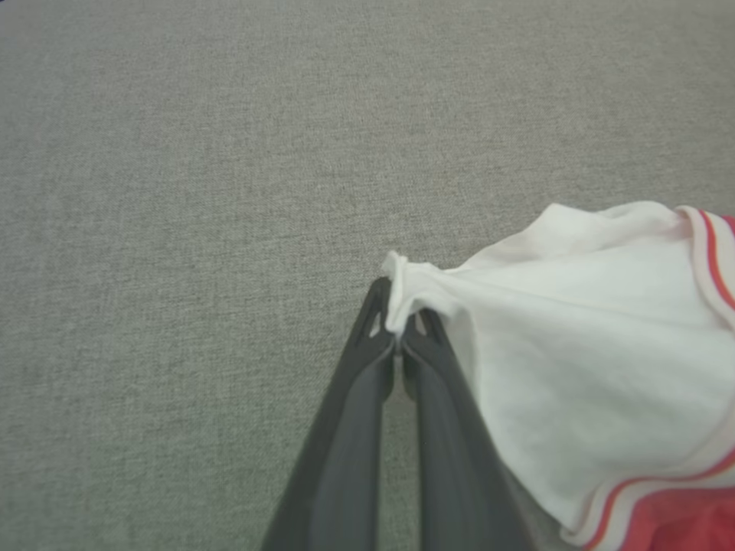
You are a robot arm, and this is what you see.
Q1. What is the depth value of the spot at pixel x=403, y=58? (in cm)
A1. 19

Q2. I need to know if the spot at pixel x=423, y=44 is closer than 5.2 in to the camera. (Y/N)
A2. N

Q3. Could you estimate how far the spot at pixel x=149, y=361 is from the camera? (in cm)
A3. 12

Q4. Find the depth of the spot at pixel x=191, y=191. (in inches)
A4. 6

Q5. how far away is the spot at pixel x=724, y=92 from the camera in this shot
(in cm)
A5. 18

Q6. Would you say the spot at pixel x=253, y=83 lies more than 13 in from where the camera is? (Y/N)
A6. N

